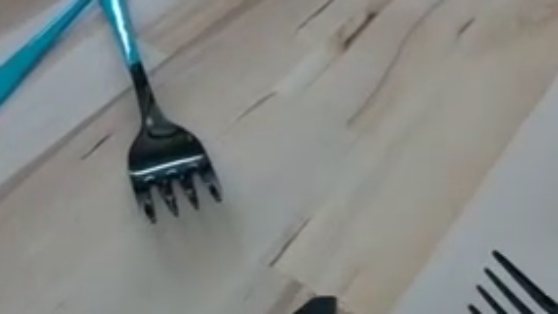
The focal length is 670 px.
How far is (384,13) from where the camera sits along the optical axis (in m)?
0.29

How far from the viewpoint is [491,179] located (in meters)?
0.22

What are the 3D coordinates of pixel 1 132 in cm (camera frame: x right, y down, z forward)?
(-9.5, -0.8, 25.2)

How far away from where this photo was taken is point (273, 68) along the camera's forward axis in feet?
0.88

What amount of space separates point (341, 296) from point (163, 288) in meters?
0.05

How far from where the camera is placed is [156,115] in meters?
0.25

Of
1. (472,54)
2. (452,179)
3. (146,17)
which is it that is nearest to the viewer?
(452,179)

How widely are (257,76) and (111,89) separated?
5.4 cm

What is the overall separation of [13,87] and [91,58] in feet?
0.10

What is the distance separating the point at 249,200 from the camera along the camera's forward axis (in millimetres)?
223

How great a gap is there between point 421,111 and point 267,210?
0.07 meters

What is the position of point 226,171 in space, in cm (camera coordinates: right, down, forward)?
(-1.7, 0.5, 23.2)

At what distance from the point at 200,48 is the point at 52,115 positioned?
61 mm

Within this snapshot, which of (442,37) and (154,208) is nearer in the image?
(154,208)

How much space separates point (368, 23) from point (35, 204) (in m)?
0.15

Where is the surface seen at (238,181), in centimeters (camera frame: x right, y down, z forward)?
(-1.3, 0.9, 22.8)

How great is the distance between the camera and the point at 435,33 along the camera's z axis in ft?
0.90

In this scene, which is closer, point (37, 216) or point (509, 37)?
point (37, 216)

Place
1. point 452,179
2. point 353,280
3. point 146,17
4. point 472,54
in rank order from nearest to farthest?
point 353,280, point 452,179, point 472,54, point 146,17

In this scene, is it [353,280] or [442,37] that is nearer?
[353,280]

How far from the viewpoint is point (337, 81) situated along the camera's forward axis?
259 millimetres

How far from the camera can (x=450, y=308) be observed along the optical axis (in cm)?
18.8

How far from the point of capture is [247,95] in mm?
256
